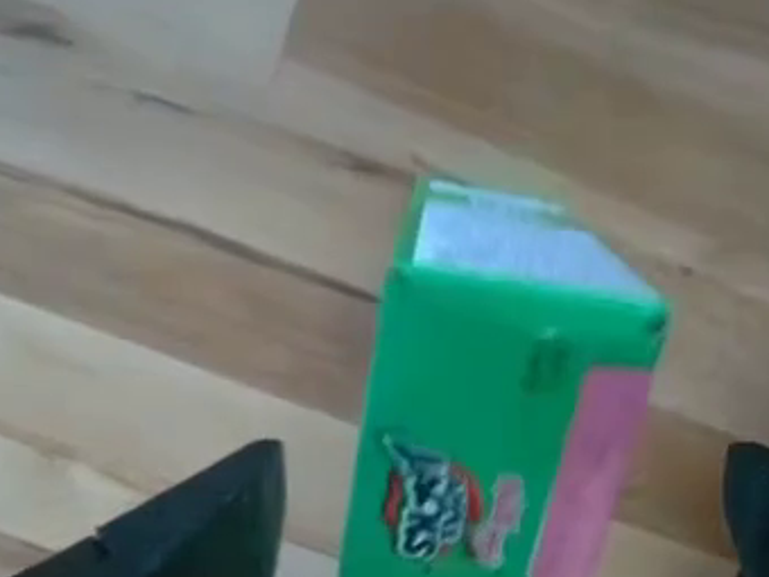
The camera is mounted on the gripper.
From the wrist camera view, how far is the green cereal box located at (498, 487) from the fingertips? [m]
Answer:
0.007
